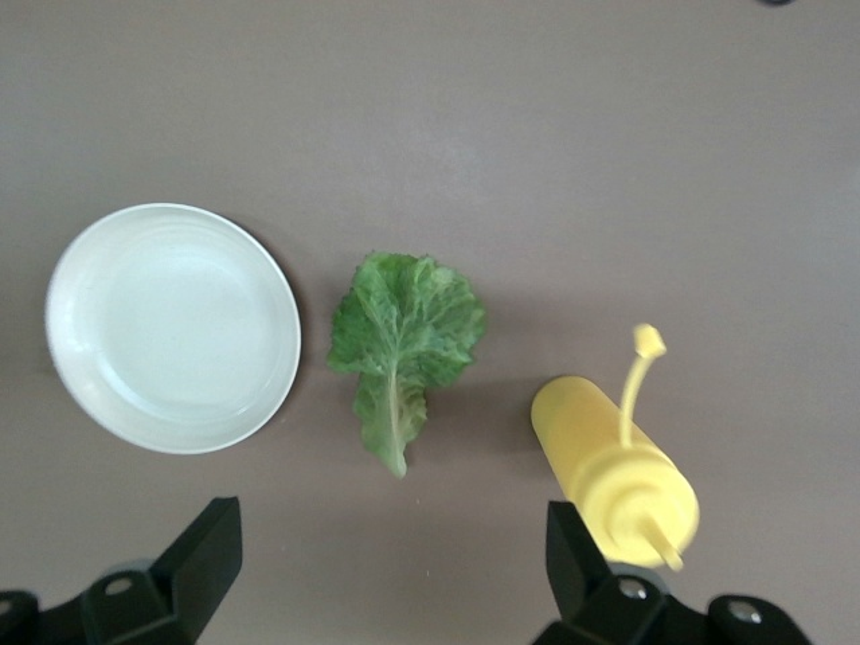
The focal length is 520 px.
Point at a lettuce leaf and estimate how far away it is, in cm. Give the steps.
Location: (407, 325)
Opposite edges: (356, 412), (444, 266)
Apparent span = √((444 − 356)² + (412 − 266)²) = 170 px
True span ≈ 13.8 cm
Distance from the camera = focal length × true span / apparent span = 520 × 13.8 / 170 = 42.2 cm
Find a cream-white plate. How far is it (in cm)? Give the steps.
Location: (171, 315)
Opposite edges: (46, 329), (298, 329)
Apparent span = 298 − 46 = 252 px
True span ≈ 19.7 cm
Distance from the camera = focal length × true span / apparent span = 520 × 19.7 / 252 = 40.7 cm
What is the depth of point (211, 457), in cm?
44.5
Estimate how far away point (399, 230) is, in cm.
41.1
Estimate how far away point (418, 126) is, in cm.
39.7
